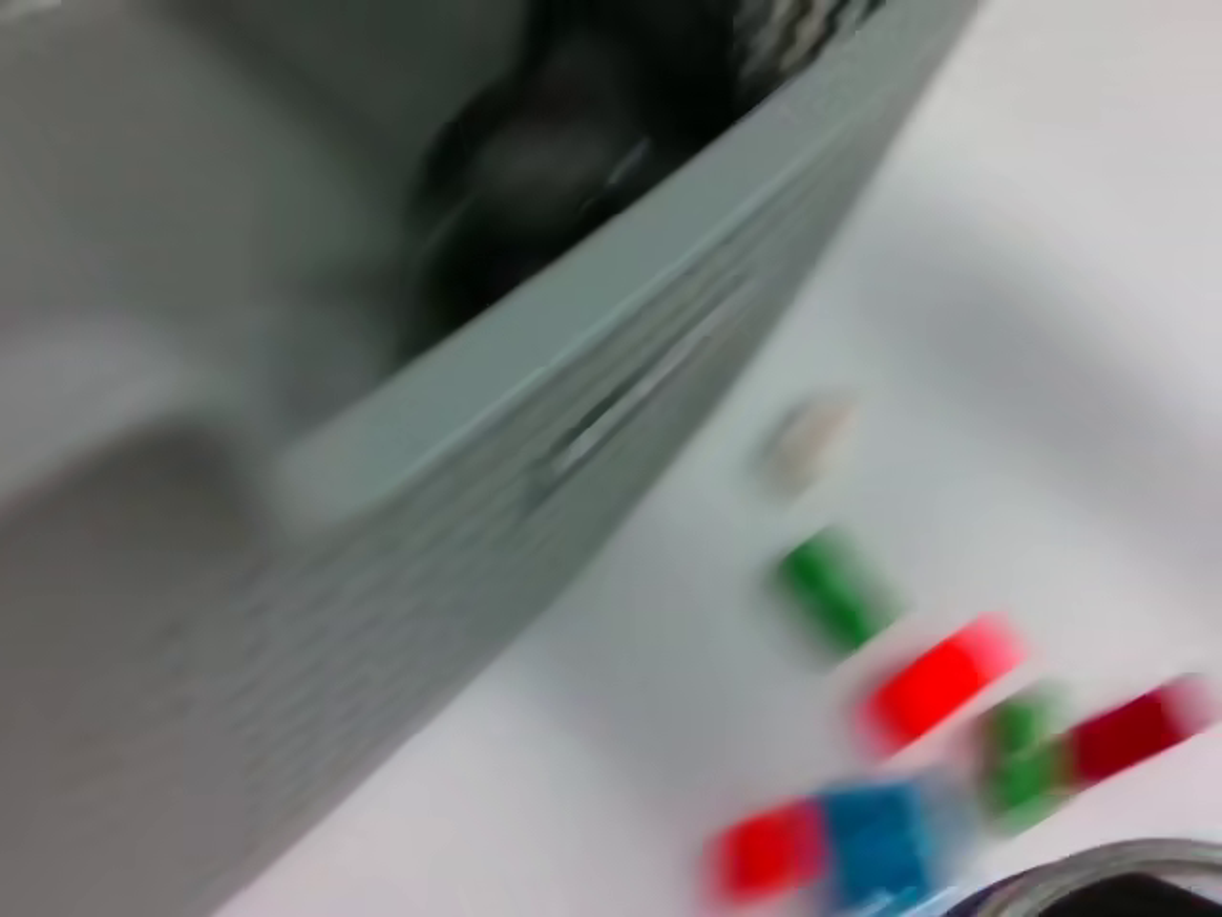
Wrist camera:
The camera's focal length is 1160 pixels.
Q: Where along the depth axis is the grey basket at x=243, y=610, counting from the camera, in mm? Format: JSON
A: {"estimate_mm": 139}
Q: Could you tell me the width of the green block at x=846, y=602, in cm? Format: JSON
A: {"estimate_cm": 3.3}
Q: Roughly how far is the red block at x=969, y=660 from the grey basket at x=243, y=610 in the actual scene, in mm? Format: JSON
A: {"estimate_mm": 251}
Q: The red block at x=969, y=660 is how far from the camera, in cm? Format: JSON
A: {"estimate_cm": 33.7}
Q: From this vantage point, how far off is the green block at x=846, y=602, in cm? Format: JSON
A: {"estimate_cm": 33.1}
